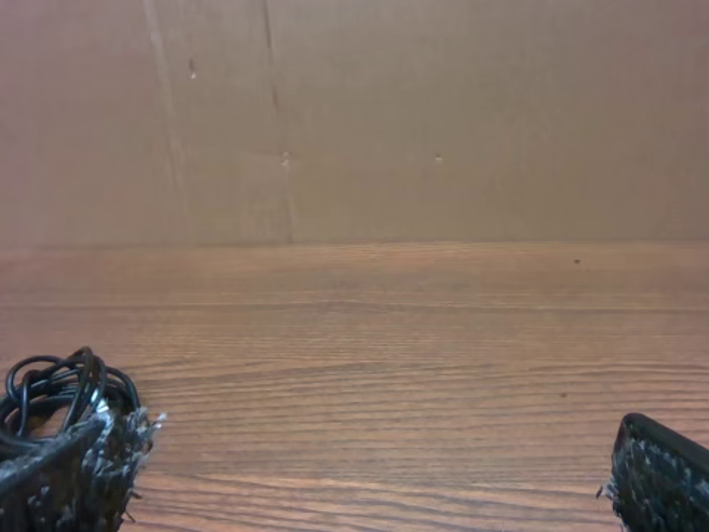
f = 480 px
Query: Depth comparison between the surface at (x=525, y=464) and the surface at (x=414, y=219): which is farther?
Result: surface at (x=414, y=219)
Query: Depth comparison between the surface at (x=155, y=163) and the surface at (x=562, y=413): which is farther?
Result: surface at (x=155, y=163)
Query: Depth comparison between the surface at (x=445, y=387) and the surface at (x=197, y=135): which is farther?
Result: surface at (x=197, y=135)
Query: Guess how far the surface at (x=675, y=413) is from the lens. I need it in centimetres. Round it. Leave out the unit.
Result: 33
Query: Give the 3D distance separating the surface at (x=155, y=163) and the surface at (x=445, y=387). I need it in centimetres. Round it. Leave out the unit.
Result: 48
